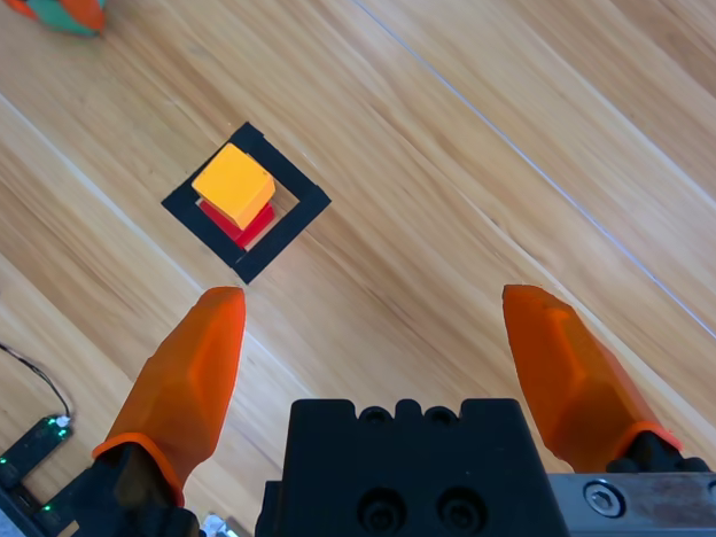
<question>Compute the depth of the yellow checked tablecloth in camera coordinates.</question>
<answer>no yellow checked tablecloth visible</answer>
<question>From where this photo was taken, how far away is the tape square?</question>
<answer>387 mm</answer>
